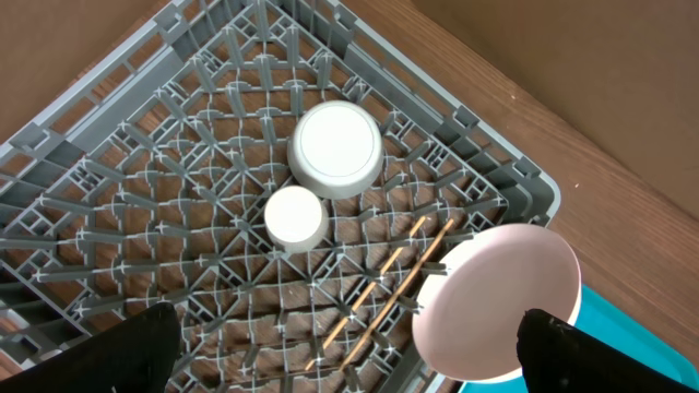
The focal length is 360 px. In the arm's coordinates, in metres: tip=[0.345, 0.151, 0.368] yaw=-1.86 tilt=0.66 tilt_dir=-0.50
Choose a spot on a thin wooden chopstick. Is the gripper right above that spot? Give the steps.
Thin wooden chopstick: at (450, 223)
Going straight down, the gripper lands at: (301, 277)
Offset right in the image ≈ 0.198 m
Offset up in the image ≈ 0.072 m
Image right, in the arm's axes = (cos(yaw), sin(yaw)) = (cos(-1.86), sin(-1.86)) = (-0.285, -0.958)
Image up, in the arm's axes = (-sin(yaw), cos(yaw)) = (0.958, -0.285)
Move = offset right * image right + offset up * image up = 0.198 * (-0.285, -0.958) + 0.072 * (0.958, -0.285) = (0.013, -0.210) m
Goal = tip + move = (0.345, 0.151) + (0.013, -0.210) = (0.358, -0.059) m
Distance to move = sqrt(0.013^2 + (-0.210)^2) = 0.210 m
Lined up (within 0.02 m)? 0.210 >= 0.02, so no
